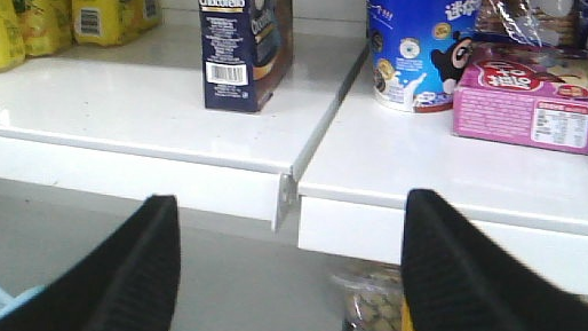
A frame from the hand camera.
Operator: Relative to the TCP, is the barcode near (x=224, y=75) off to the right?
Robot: no
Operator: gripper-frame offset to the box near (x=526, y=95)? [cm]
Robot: 15 to the right; 6 down; 23 forward
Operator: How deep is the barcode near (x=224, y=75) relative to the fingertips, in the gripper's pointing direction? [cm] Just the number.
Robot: 29
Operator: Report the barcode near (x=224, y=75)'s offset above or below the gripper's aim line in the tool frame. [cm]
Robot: 7 down
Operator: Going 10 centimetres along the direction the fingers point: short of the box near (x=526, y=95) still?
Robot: yes
